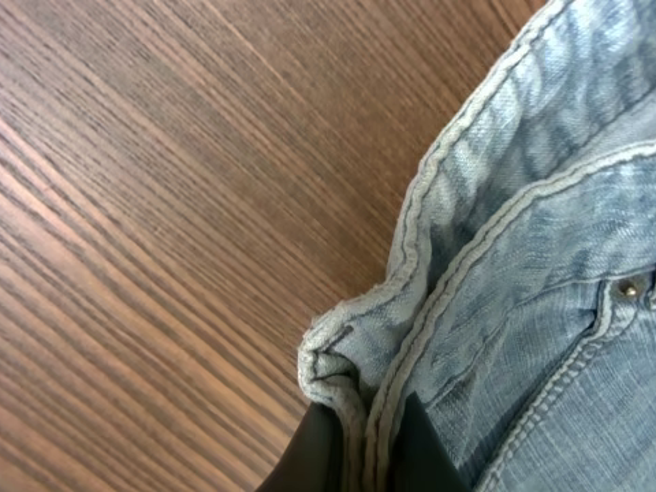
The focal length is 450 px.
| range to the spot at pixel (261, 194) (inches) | 5.4 |
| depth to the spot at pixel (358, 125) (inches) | 5.1 |
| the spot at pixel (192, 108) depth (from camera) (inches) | 5.1 |
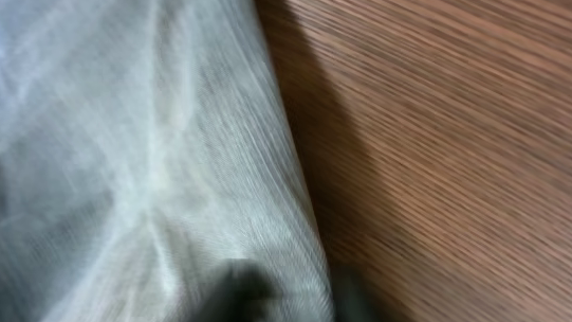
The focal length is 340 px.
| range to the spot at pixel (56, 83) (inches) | 6.4 |
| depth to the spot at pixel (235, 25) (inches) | 5.2 |
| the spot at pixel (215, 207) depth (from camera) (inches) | 5.1 |
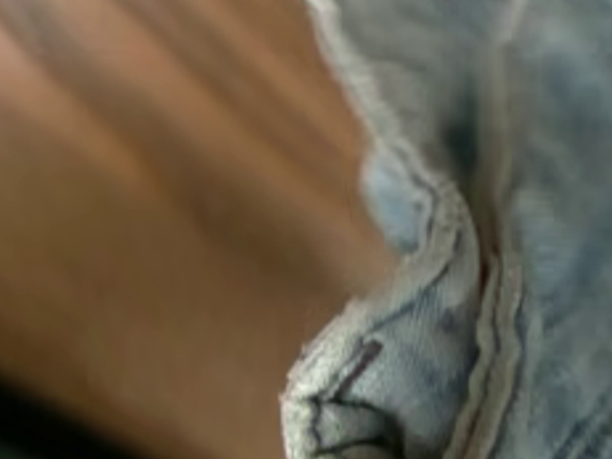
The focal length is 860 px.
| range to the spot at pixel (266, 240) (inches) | 10.1 |
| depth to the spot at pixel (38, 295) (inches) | 10.6 |
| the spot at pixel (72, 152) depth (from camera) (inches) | 9.6 |
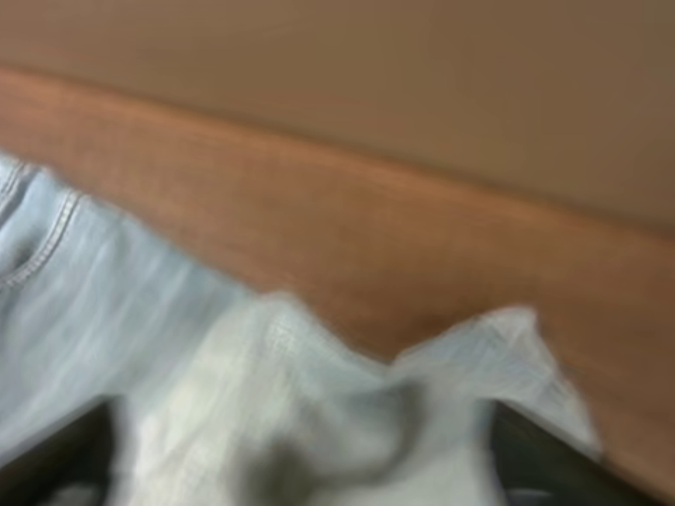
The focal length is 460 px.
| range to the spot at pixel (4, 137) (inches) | 12.8 |
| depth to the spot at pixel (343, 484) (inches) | 8.6 |
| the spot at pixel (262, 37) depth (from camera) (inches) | 9.7 |
